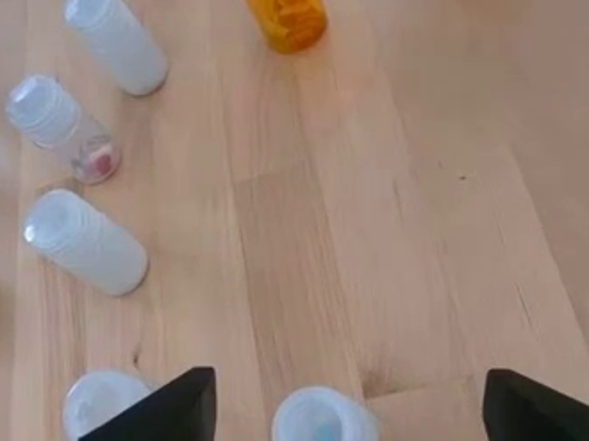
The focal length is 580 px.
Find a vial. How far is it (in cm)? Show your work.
Position in the image: (49, 118)
Opposite edges: (17, 85), (109, 175)
Size in pixels = sqrt((109 - 17)^2 + (175 - 85)^2) = 129 px
Real size: about 6.7 cm
Distance = focal length * real size / size in pixels = 580 * 6.7 / 129 = 30.1 cm
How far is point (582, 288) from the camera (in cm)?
24.6
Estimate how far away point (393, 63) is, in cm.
31.5
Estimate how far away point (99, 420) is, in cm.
22.8
